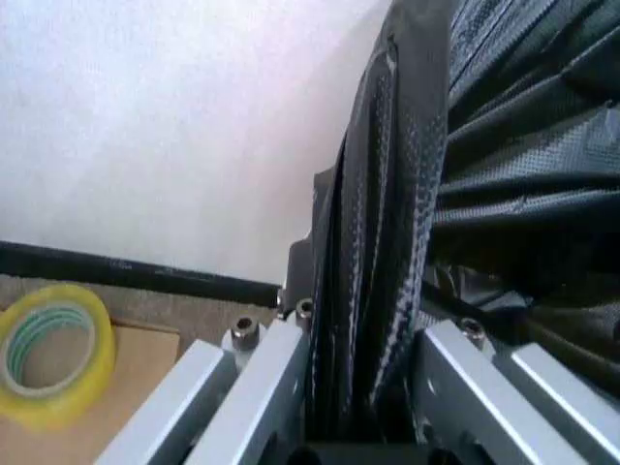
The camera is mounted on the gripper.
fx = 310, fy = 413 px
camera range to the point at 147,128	34.2 cm
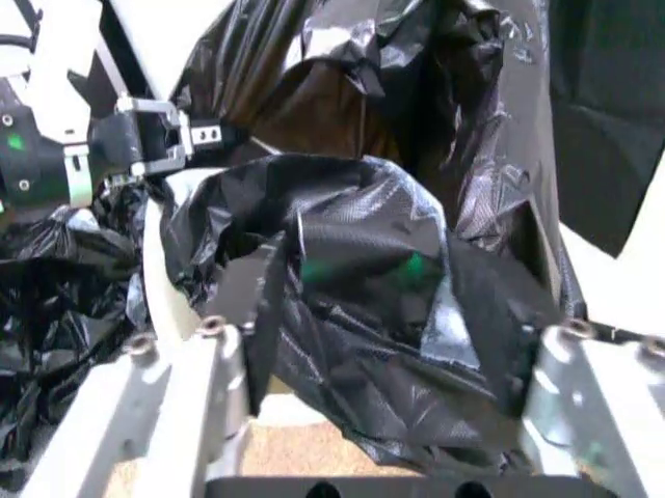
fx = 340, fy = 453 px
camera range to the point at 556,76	33.9 cm
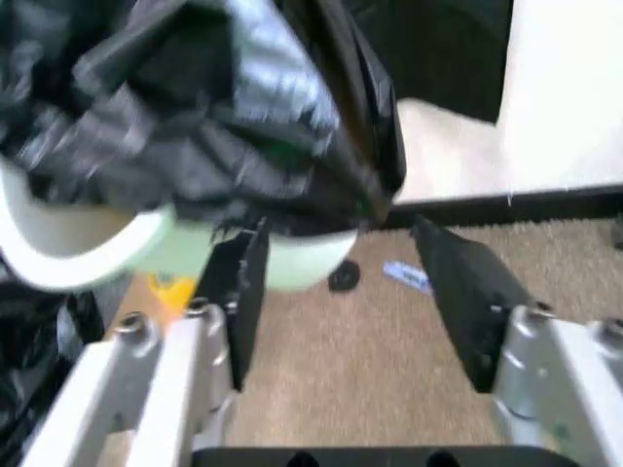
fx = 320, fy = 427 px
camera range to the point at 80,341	66.5 cm
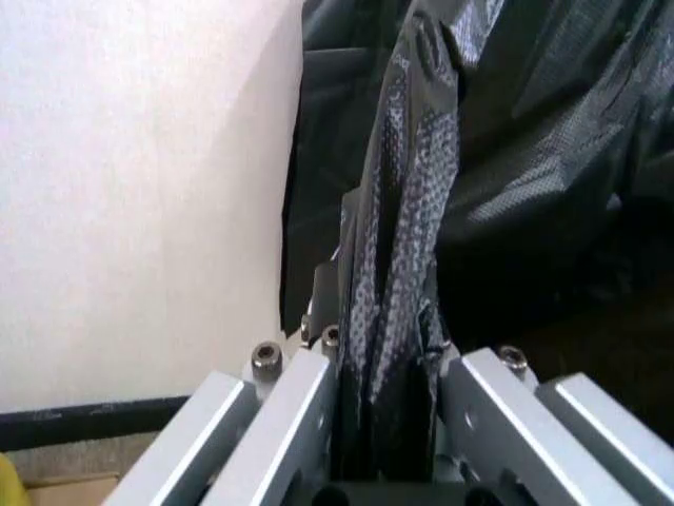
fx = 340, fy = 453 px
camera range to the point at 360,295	8.9 cm
